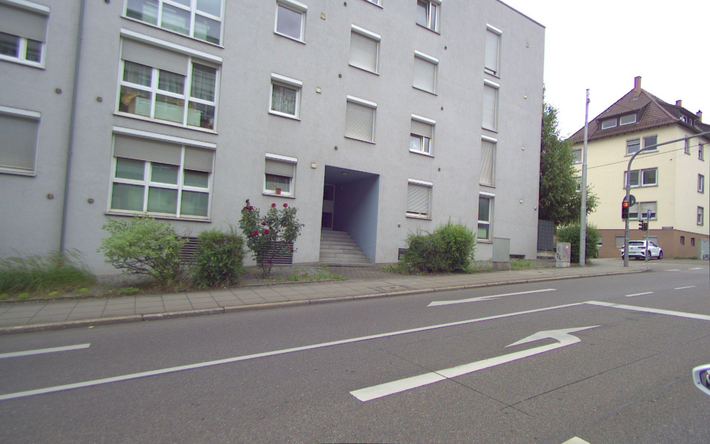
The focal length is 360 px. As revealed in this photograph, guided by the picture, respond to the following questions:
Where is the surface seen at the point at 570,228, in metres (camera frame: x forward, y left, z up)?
(18.62, -10.89, -0.20)

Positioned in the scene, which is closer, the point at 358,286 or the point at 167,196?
the point at 358,286

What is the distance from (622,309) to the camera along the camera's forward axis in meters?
7.27

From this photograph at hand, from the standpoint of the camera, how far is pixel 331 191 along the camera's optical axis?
726 inches

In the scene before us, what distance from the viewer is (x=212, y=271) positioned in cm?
925

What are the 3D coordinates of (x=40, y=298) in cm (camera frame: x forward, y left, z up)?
(746, 651, -144)

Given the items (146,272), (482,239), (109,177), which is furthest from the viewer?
(482,239)

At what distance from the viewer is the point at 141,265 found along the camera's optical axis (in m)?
10.7

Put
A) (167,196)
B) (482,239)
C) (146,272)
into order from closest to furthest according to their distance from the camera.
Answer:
(146,272)
(167,196)
(482,239)

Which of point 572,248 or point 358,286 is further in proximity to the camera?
point 572,248

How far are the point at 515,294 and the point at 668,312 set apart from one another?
298 centimetres

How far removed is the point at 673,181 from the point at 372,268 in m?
32.5

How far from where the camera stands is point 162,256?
8.86m

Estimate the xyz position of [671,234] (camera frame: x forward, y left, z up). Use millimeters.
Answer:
(31134, -26824, -836)

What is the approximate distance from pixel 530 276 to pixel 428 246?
3.64 metres

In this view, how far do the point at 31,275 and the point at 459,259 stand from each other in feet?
41.1

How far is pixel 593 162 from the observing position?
36476 mm

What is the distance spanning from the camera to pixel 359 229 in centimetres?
1593

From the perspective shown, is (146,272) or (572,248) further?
(572,248)

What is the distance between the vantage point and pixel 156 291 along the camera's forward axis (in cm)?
853

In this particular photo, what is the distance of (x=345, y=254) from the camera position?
15.0m

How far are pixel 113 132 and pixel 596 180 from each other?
132ft

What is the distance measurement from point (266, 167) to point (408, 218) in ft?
21.1
